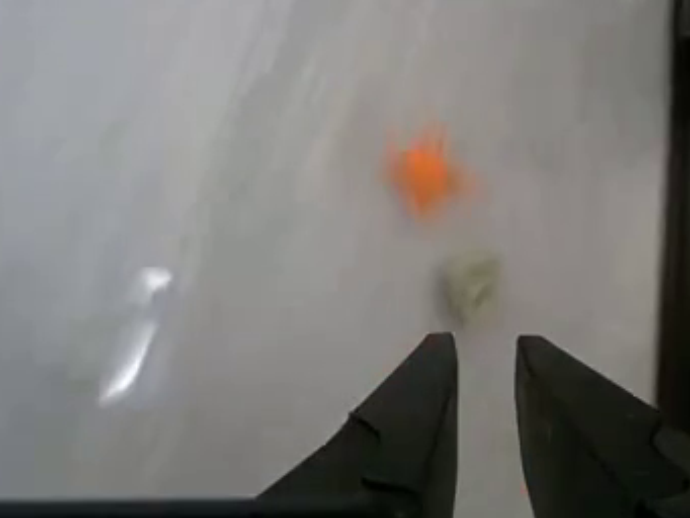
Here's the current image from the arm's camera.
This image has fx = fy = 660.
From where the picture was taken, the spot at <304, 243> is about 7.4 inches away.
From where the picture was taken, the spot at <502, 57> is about 9.2 inches away.
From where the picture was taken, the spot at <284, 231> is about 7.3 inches away.
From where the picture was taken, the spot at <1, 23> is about 6.6 inches away.
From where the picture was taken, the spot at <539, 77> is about 9.4 inches away.
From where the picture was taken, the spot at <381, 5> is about 8.4 inches away.
